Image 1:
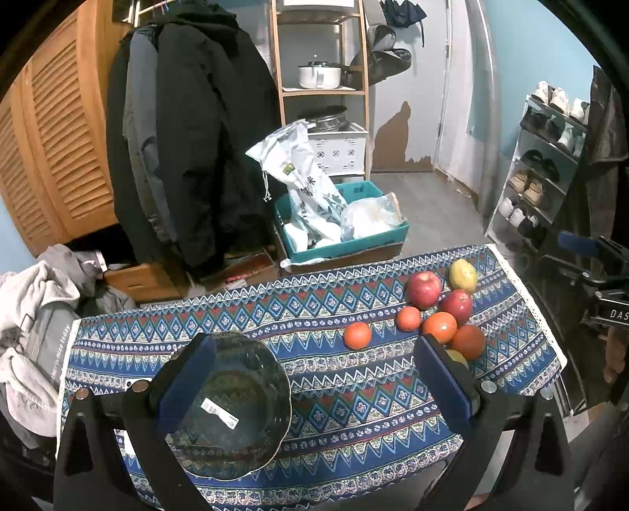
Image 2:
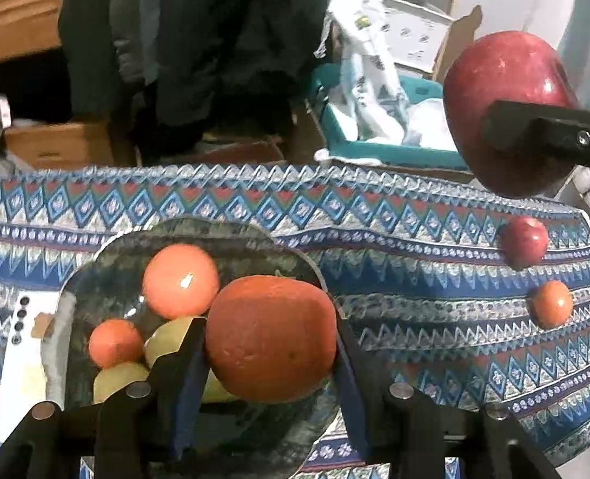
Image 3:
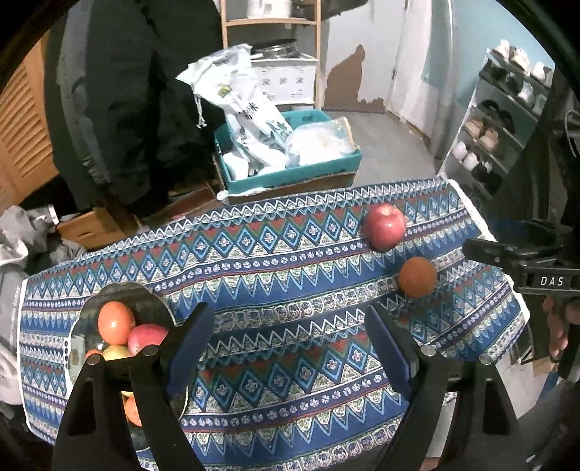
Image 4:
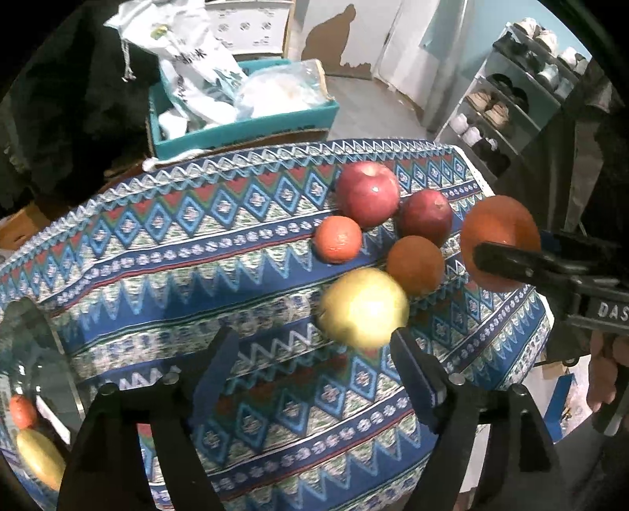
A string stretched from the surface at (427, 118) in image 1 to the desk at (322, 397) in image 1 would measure 1928 millimeters.
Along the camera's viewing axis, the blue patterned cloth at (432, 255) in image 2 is 381 millimeters out.
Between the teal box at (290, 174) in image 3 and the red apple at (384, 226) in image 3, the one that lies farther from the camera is the teal box.
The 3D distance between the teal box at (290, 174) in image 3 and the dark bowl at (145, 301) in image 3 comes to 391 millimeters.
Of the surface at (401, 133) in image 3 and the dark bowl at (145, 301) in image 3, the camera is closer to the dark bowl at (145, 301) in image 3.
